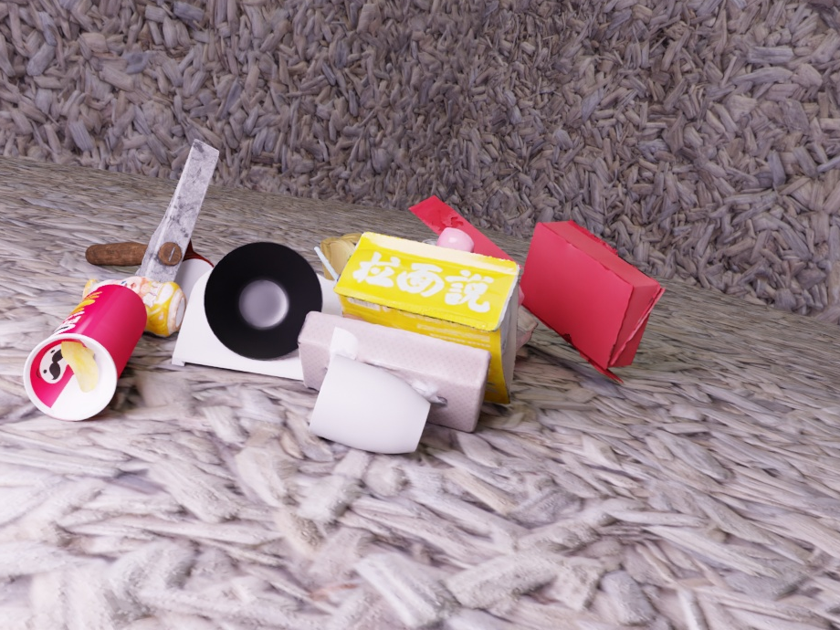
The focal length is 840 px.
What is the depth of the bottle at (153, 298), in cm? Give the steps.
Edge pixels: (86, 282), (183, 315)
Actual size ≈ 11.4 cm
Size in pixels = √((183 - 86)² + (315 - 282)²) = 102 px
Distance from the camera = focal length · actual size / size in pixels = 840 · 11.4 / 102 = 93.9 cm
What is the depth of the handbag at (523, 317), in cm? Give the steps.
Edge pixels: (440, 237), (531, 340)
Actual size ≈ 18.8 cm
Size in pixels = √((531 - 440)² + (340 - 237)²) = 137 px
Distance from the camera = focal length · actual size / size in pixels = 840 · 18.8 / 137 = 115.3 cm
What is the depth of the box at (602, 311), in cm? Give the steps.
Edge pixels: (528, 250), (643, 336)
Actual size ≈ 21.3 cm
Size in pixels = √((643 - 528)² + (336 - 250)²) = 144 px
Distance from the camera = focal length · actual size / size in pixels = 840 · 21.3 / 144 = 124.2 cm
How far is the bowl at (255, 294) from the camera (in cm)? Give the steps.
Edge pixels: (204, 300), (323, 300)
Actual size ≈ 12.7 cm
Size in pixels = 323 - 204 = 119 px
Distance from the camera = focal length · actual size / size in pixels = 840 · 12.7 / 119 = 89.6 cm
